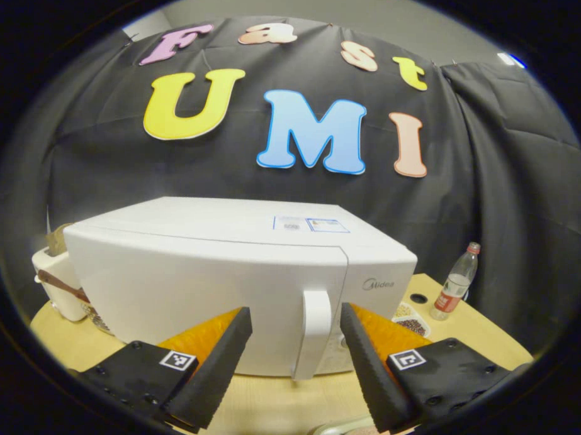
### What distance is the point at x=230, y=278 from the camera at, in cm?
That's 15.8 cm.

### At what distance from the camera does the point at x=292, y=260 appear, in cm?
Maybe 15.6 cm.

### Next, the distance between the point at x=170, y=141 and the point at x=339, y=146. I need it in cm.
About 55.0 cm apart.

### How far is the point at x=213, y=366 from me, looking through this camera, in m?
Somewhere near 0.063 m.

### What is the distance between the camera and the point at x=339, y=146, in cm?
61.3 cm or so.

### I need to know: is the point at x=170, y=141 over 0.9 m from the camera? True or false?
false

